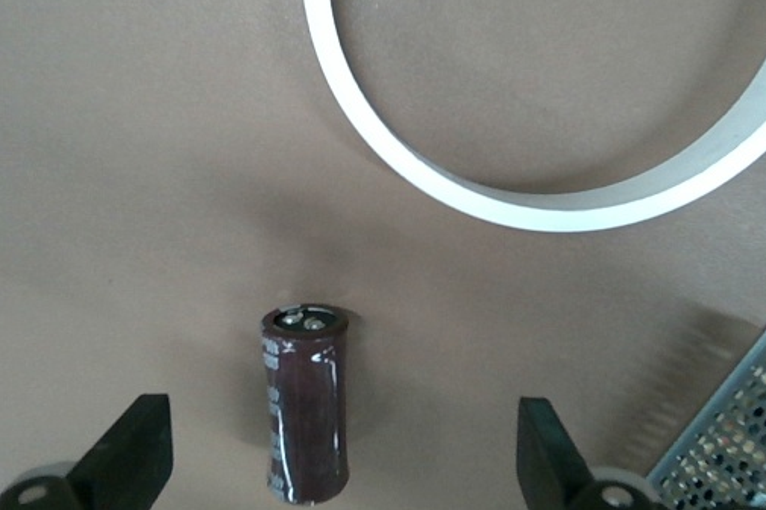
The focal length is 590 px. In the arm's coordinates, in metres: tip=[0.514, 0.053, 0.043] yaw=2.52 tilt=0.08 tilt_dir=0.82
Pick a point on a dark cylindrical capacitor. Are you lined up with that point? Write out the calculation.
Dark cylindrical capacitor: at (304, 336)
Spot straight below the gripper: (354, 352)
Gap right in the image ≈ -0.014 m
Gap up in the image ≈ 0.017 m
Image right, in the arm's axes = (cos(yaw), sin(yaw)) = (cos(2.52), sin(2.52)) = (-0.813, 0.582)
Image up, in the arm's axes = (-sin(yaw), cos(yaw)) = (-0.582, -0.813)
Move = gap right * image right + gap up * image up = -0.014 * (-0.813, 0.582) + 0.017 * (-0.582, -0.813) = (0.001, -0.022) m
New position = tip + move = (0.514, 0.053) + (0.001, -0.022) = (0.515, 0.031) m
Length of the move = sqrt(0.001^2 + (-0.022)^2) = 0.022 m
Lined up (within 0.02 m)? 0.022 >= 0.02, so no
